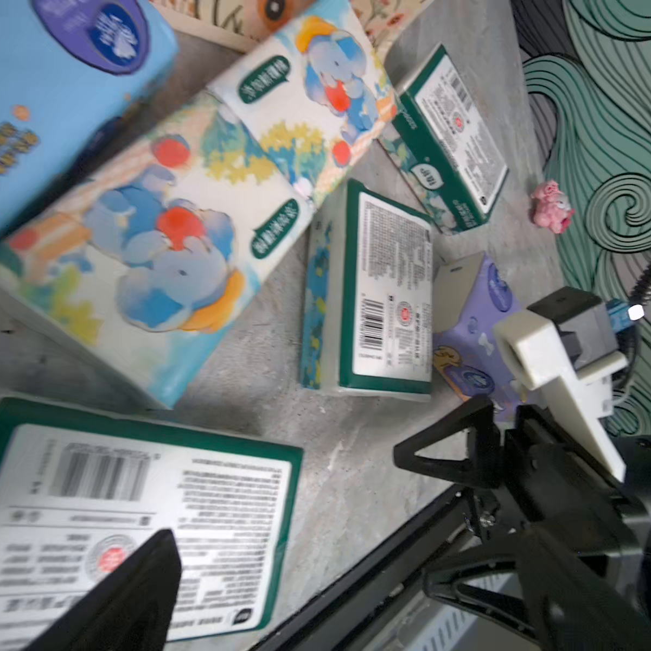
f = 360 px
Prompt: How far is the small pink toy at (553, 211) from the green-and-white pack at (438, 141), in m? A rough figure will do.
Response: Close to 0.29 metres.

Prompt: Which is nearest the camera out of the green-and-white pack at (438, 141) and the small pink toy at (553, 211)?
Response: The green-and-white pack is closest.

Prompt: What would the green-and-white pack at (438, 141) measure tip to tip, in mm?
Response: About 145 millimetres.

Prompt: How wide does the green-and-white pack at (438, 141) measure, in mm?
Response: The green-and-white pack at (438, 141): about 99 millimetres.

